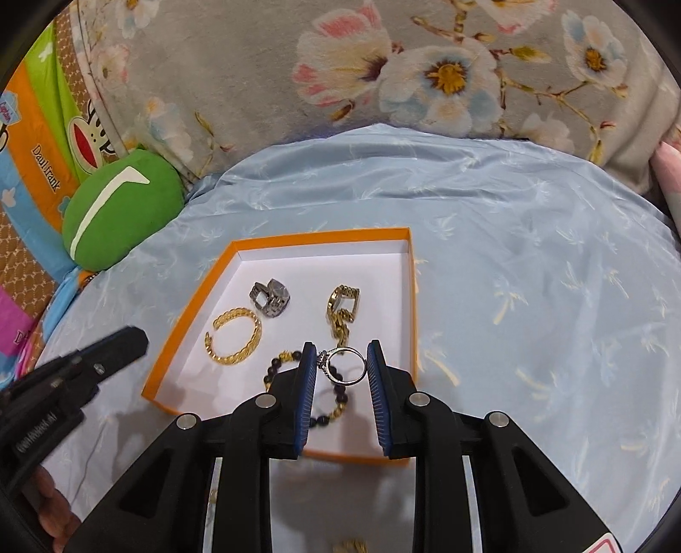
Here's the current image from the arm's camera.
the point at [550, 404] z-depth:
126 mm
depth order the point at [310, 180] vs the point at [427, 183] - farther:
The point at [310, 180]
the point at [340, 119] camera distance:
411 mm
estimated 3D distance, the point at [410, 340] to the point at [427, 183]:
240 mm
the point at [410, 340] distance to camera:
193 mm
distance the point at [481, 344] to the point at [550, 404]:
75 mm
